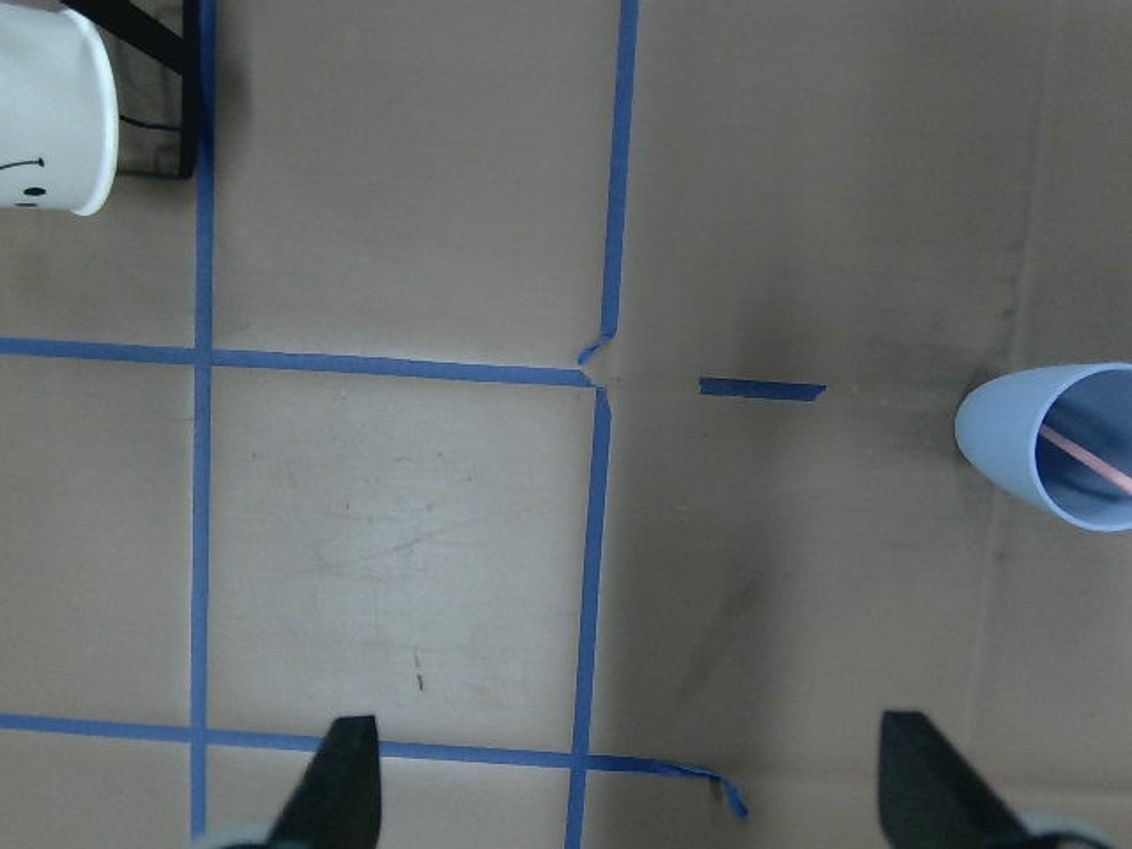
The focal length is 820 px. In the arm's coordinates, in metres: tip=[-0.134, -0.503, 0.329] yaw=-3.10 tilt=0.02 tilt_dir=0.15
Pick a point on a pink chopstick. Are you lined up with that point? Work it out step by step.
Pink chopstick: at (1083, 455)
Spot straight below the gripper: (603, 464)
Gap right in the image ≈ 0.260 m
Gap up in the image ≈ 0.008 m
Image right, in the arm's axes = (cos(yaw), sin(yaw)) = (cos(-3.10), sin(-3.10)) = (-0.999, -0.042)
Image up, in the arm's axes = (-sin(yaw), cos(yaw)) = (0.042, -0.999)
Move = gap right × image right + gap up × image up = 0.260 × (-0.999, -0.042) + 0.008 × (0.042, -0.999) = (-0.259, -0.019) m
Target = tip + move = (-0.134, -0.503) + (-0.259, -0.019) = (-0.393, -0.522) m
Length of the move = √((-0.259)² + (-0.019)²) = 0.260 m
Lined up (within 0.02 m)? 0.260 ≥ 0.02, so no
